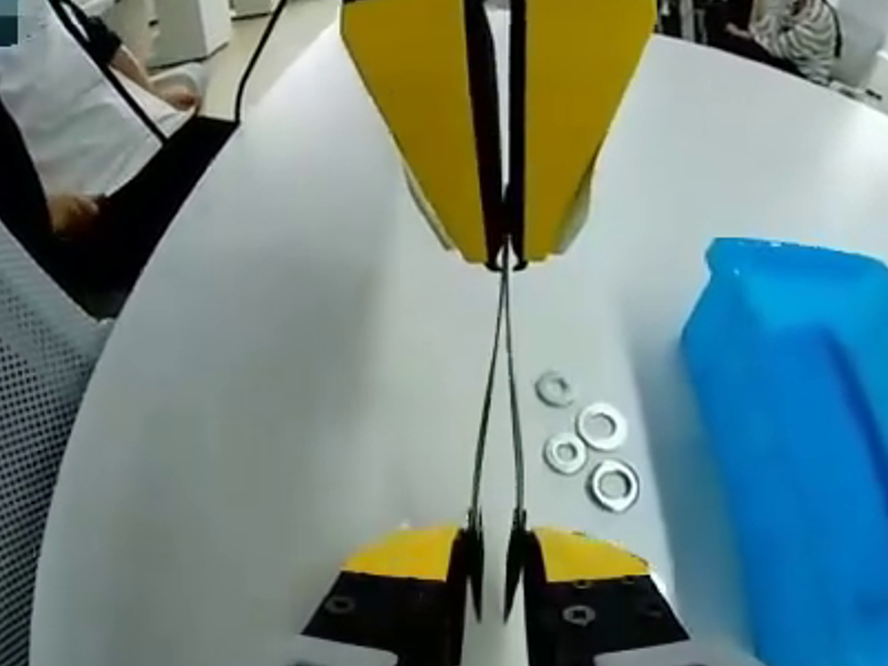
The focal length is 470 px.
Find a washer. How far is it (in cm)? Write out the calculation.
Location: (602, 440)
Edges: (583, 408), (621, 446)
Size in pixels = √((621 − 583)² + (446 − 408)²) = 54 px
Actual size ≈ 2.0 cm
Depth = focal length × actual size ÷ size in pixels = 470 × 2.0 ÷ 54 = 17.4 cm
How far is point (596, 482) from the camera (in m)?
0.156
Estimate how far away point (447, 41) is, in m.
0.062
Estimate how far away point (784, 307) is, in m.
0.196
